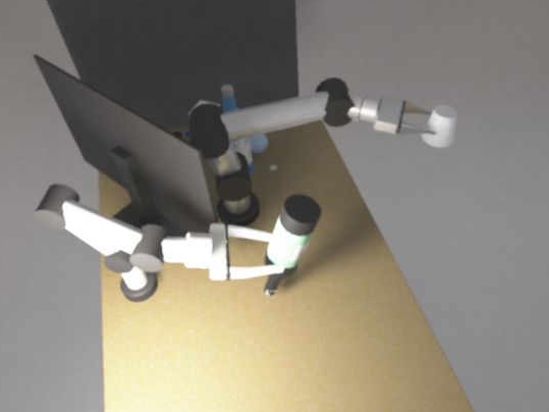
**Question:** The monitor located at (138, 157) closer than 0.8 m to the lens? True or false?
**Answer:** false

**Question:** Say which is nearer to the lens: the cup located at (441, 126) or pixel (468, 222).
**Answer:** the cup located at (441, 126)

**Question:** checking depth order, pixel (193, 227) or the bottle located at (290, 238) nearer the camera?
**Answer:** the bottle located at (290, 238)

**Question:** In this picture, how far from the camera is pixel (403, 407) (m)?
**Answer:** 1.02 m

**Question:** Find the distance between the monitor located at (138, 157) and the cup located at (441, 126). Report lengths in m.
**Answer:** 0.75 m

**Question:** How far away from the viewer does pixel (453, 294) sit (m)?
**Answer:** 1.87 m

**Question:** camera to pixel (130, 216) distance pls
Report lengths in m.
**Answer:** 1.40 m

